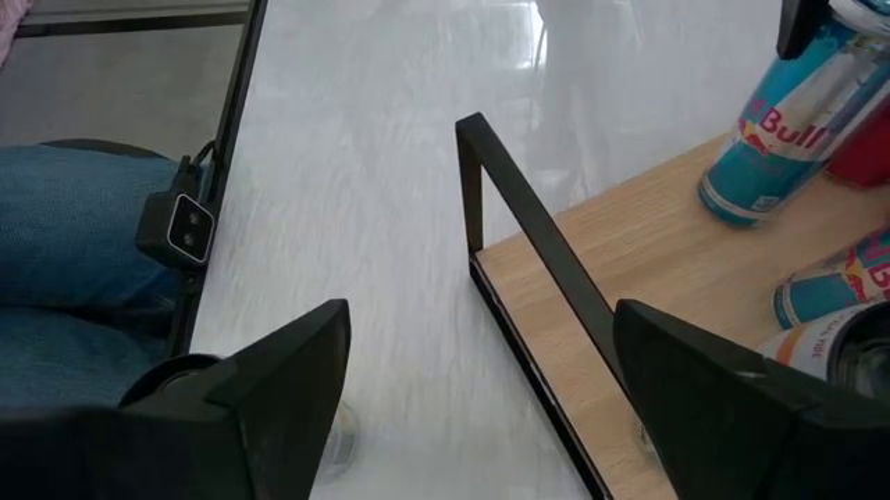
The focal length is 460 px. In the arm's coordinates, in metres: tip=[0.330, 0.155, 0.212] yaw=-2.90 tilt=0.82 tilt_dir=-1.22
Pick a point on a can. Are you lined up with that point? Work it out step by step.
Can: pixel (844, 282)
Where the gripper would land, going straight down: (497, 419)
Offset right in the image ≈ 0.173 m
Offset up in the image ≈ 0.052 m
Image right, in the arm's axes = (cos(yaw), sin(yaw)) = (cos(-2.90), sin(-2.90)) = (-0.971, -0.239)
Image up, in the arm's axes = (-sin(yaw), cos(yaw)) = (0.239, -0.971)
Move = offset right × image right + offset up × image up = 0.173 × (-0.971, -0.239) + 0.052 × (0.239, -0.971) = (-0.156, -0.092) m
Target = tip + move = (0.330, 0.155) + (-0.156, -0.092) = (0.174, 0.063) m
Distance to move = √((-0.156)² + (-0.092)²) = 0.181 m
Lined up (within 0.02 m)? 0.181 ≥ 0.02, so no
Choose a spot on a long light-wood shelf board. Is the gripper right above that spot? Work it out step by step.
Long light-wood shelf board: pixel (662, 256)
Where the gripper would land, going straight down: (497, 419)
Offset right in the image ≈ 0.109 m
Offset up in the image ≈ 0.091 m
Image right, in the arm's axes = (cos(yaw), sin(yaw)) = (cos(-2.90), sin(-2.90)) = (-0.971, -0.239)
Image up, in the arm's axes = (-sin(yaw), cos(yaw)) = (0.239, -0.971)
Move = offset right × image right + offset up × image up = 0.109 × (-0.971, -0.239) + 0.091 × (0.239, -0.971) = (-0.084, -0.114) m
Target = tip + move = (0.330, 0.155) + (-0.084, -0.114) = (0.246, 0.041) m
Distance to move = √((-0.084)² + (-0.114)²) = 0.142 m
Lined up (within 0.02 m)? 0.142 ≥ 0.02, so no
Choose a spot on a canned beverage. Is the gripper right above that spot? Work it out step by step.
Canned beverage: pixel (816, 89)
Where the gripper would land, going straight down: (497, 419)
Offset right in the image ≈ 0.156 m
Offset up in the image ≈ 0.128 m
Image right, in the arm's axes = (cos(yaw), sin(yaw)) = (cos(-2.90), sin(-2.90)) = (-0.971, -0.239)
Image up, in the arm's axes = (-sin(yaw), cos(yaw)) = (0.239, -0.971)
Move = offset right × image right + offset up × image up = 0.156 × (-0.971, -0.239) + 0.128 × (0.239, -0.971) = (-0.121, -0.162) m
Target = tip + move = (0.330, 0.155) + (-0.121, -0.162) = (0.209, -0.007) m
Distance to move = √((-0.121)² + (-0.162)²) = 0.202 m
Lined up (within 0.02 m)? 0.202 ≥ 0.02, so no
